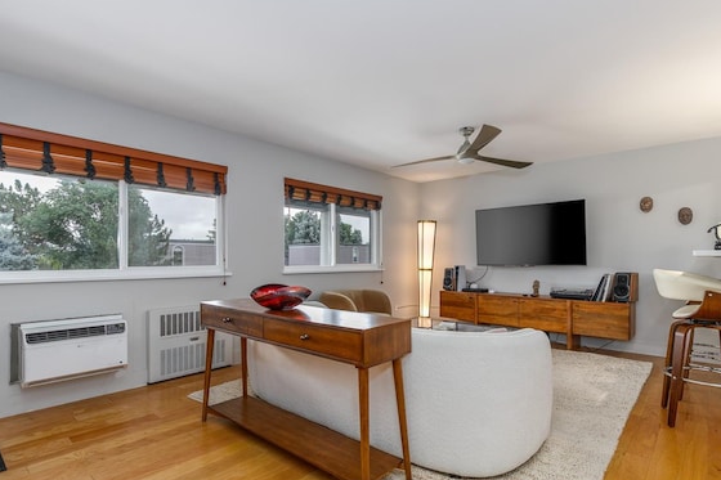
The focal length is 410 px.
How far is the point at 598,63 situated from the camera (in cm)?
250

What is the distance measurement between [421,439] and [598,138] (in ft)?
11.7

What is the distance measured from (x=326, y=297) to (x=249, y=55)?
2.44 metres

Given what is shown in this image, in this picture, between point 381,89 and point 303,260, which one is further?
point 303,260

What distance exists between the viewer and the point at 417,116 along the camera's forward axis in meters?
3.47

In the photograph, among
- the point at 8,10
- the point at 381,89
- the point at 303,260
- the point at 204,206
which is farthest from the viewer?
the point at 303,260

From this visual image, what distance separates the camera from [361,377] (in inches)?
65.1

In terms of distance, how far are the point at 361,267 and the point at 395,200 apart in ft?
3.93

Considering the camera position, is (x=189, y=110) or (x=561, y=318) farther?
(x=561, y=318)

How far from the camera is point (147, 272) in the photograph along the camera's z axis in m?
3.43

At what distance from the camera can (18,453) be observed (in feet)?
7.24

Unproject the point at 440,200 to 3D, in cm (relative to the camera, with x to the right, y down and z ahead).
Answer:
(121, -59, 608)

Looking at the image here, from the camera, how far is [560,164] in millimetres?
4930

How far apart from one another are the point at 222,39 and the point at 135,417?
94.8 inches

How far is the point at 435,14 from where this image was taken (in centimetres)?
205

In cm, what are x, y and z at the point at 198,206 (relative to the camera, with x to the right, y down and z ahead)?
(-151, -31, 388)

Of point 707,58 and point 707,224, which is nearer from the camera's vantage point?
point 707,58

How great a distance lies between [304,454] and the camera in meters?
1.92

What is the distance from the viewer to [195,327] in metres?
3.62

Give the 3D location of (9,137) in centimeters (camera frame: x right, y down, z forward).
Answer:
(-233, -68, 280)

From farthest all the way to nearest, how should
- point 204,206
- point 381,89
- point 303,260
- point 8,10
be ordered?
point 303,260 > point 204,206 > point 381,89 > point 8,10

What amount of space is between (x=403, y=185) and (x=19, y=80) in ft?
14.3

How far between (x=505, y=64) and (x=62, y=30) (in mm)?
2512
